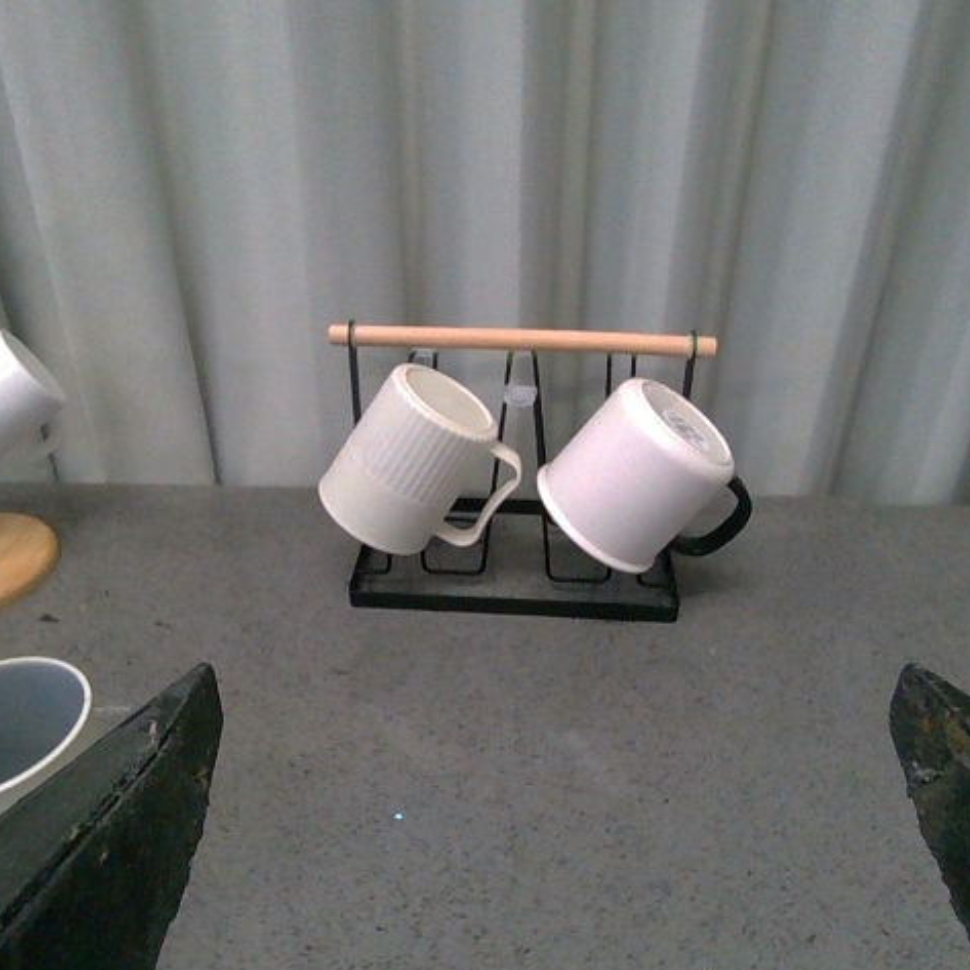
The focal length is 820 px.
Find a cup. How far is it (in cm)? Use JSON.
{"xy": [423, 435], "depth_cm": 47.7}
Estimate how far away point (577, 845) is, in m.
0.402
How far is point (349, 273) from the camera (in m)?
0.609
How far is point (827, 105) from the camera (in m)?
0.558
